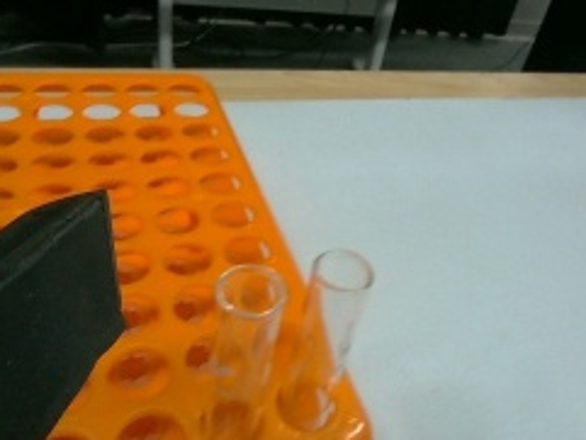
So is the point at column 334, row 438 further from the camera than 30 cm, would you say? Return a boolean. False
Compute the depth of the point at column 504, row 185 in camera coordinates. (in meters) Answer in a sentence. From where the picture was taken, the point at column 504, row 185 is about 0.366 m away.
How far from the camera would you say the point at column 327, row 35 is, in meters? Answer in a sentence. The camera is separated from the point at column 327, row 35 by 2.271 m.
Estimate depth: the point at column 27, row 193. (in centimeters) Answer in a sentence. Along the camera's viewing axis, the point at column 27, row 193 is 21.7 cm out.
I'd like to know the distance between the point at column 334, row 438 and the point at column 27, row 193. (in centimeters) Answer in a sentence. Going straight from the point at column 334, row 438 to the point at column 27, row 193 covers 15.2 cm.
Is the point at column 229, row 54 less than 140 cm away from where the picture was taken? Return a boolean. False
